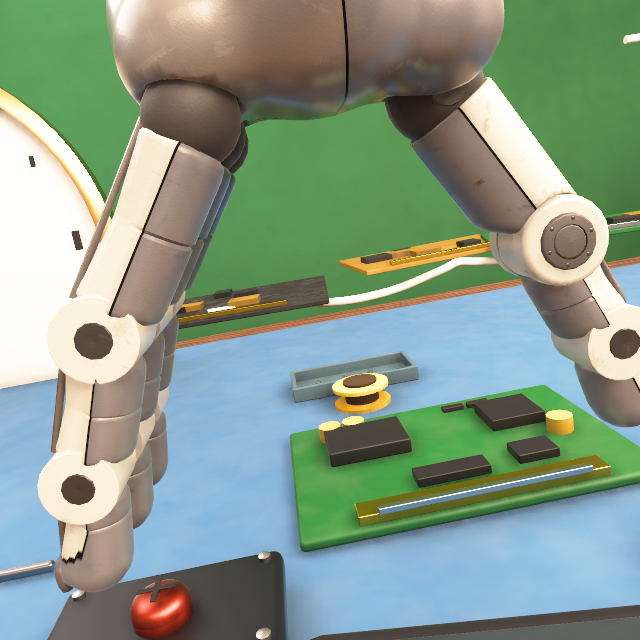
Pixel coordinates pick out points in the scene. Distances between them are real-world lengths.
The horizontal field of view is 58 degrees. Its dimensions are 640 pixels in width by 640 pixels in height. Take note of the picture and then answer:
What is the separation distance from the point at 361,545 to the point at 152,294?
0.319m

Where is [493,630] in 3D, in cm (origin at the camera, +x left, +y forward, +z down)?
(-7.2, 23.8, 12.9)

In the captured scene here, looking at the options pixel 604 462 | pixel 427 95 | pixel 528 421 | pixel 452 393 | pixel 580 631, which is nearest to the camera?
pixel 427 95

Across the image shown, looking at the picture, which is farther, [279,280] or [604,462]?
[279,280]

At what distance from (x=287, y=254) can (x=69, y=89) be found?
96.4cm

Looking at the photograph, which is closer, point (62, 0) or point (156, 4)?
point (156, 4)

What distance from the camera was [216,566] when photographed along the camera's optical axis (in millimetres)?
367

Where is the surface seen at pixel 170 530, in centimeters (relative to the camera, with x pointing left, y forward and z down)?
(12.3, 47.0, 17.3)

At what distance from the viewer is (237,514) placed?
477 mm

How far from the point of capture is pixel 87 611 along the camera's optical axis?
0.345m

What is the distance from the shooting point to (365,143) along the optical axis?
2.151 meters

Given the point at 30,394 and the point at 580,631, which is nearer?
the point at 580,631

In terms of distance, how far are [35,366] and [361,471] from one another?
788mm

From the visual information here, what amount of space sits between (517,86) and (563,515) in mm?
2111

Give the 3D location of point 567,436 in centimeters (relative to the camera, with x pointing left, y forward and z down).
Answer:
(-21.3, 49.1, 10.0)

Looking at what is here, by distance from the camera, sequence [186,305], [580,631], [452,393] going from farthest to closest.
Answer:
[186,305] > [452,393] > [580,631]

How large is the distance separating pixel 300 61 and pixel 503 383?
0.585m

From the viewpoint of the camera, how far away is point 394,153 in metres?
2.168

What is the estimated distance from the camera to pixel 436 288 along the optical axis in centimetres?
228.7

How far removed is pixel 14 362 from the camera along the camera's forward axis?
3.423 ft

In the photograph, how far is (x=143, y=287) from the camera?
143 millimetres

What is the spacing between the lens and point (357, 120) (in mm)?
2132
